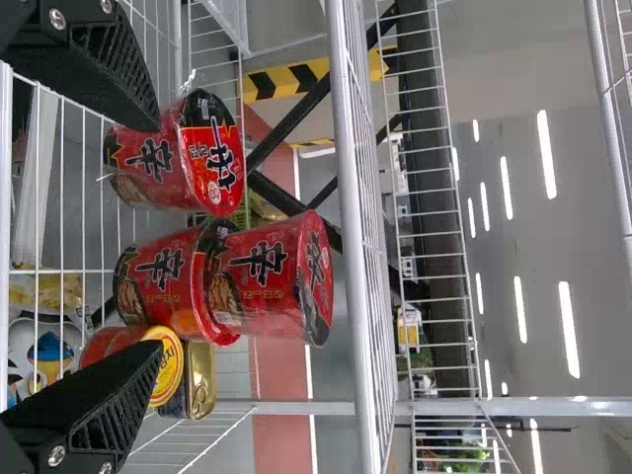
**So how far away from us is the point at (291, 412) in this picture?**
around 49.6 centimeters

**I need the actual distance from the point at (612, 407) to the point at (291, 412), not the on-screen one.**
around 36.3 centimeters

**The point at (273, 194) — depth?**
around 71.4 centimeters

